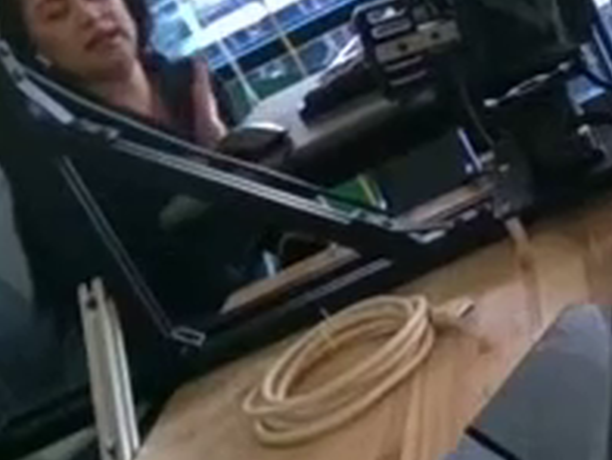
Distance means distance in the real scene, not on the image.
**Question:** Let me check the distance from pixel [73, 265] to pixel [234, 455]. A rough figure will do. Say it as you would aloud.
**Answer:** Nine inches

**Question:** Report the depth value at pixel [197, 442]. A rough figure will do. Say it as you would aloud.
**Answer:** Twenty-nine inches

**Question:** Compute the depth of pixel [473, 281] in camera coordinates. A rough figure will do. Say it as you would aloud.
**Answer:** Twenty-nine inches

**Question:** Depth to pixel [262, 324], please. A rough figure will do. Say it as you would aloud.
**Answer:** Thirty-three inches

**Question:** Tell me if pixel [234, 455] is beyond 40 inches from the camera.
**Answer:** No

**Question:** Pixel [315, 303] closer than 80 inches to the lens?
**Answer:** Yes

